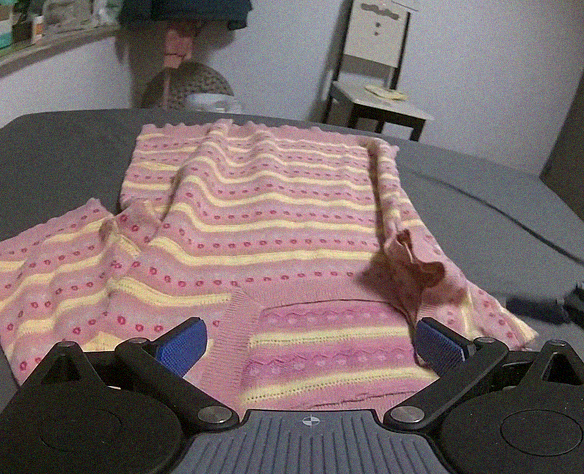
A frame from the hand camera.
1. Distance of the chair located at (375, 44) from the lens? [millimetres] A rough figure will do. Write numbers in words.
One thousand four hundred forty-eight millimetres
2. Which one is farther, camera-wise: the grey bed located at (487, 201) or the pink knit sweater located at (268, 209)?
The grey bed
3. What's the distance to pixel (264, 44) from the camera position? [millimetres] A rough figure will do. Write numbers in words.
One thousand four hundred forty-eight millimetres
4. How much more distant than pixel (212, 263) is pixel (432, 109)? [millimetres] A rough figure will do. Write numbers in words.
One thousand four hundred sixty-one millimetres
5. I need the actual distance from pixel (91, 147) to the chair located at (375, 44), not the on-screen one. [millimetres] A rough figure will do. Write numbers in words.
One thousand five hundred fifty-three millimetres
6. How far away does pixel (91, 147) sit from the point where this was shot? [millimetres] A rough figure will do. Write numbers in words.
Four hundred seventeen millimetres
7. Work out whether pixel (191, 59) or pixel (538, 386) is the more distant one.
Pixel (191, 59)
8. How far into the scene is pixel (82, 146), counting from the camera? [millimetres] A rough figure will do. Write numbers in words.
Four hundred fifteen millimetres
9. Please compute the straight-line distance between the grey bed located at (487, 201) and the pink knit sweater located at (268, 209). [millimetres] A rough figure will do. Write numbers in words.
Four hundred fifty-eight millimetres
